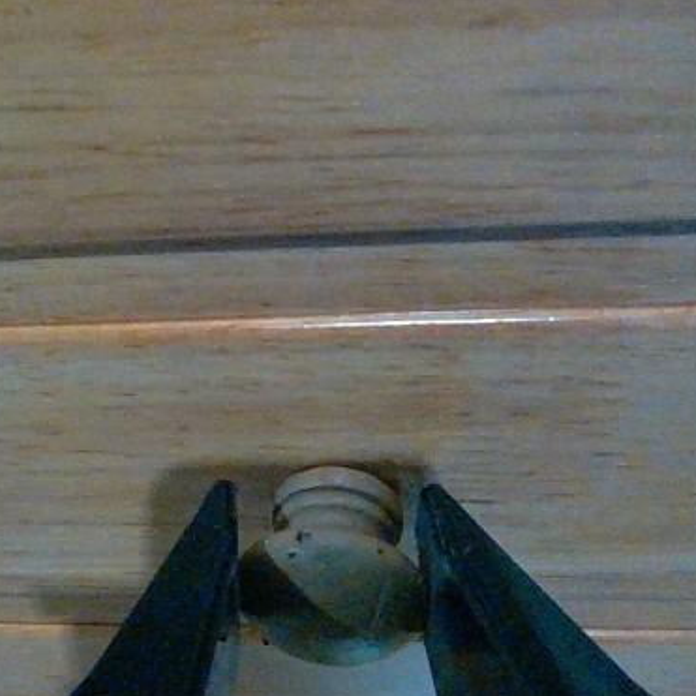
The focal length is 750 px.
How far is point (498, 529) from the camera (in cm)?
10.8
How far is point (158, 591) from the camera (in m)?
0.076
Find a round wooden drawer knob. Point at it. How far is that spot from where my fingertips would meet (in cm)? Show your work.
Where the fingertips would meet: pixel (323, 513), depth ≈ 10.2 cm
Round wooden drawer knob: pixel (334, 573), depth ≈ 8.9 cm
Ahead = object depth - fingertip depth = 8.9 - 10.2 = -1.3 cm
Right of the fingertips ≈ 0.0 cm
Down from the fingertips ≈ 0.4 cm
Distance = sqrt(ahead^2 + right^2 + down^2) = sqrt((-1.3)^2 + 0.0^2 + 0.4^2) = 1.4 cm
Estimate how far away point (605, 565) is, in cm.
11.2
